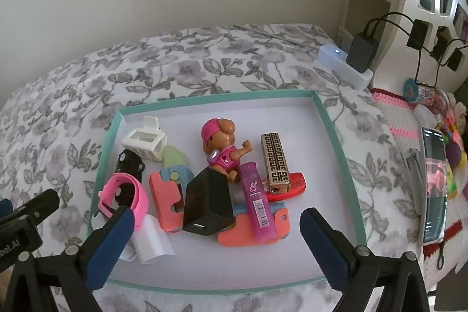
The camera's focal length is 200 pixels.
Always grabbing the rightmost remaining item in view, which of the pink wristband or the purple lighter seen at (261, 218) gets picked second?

the pink wristband

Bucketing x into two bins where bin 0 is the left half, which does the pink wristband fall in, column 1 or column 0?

column 0

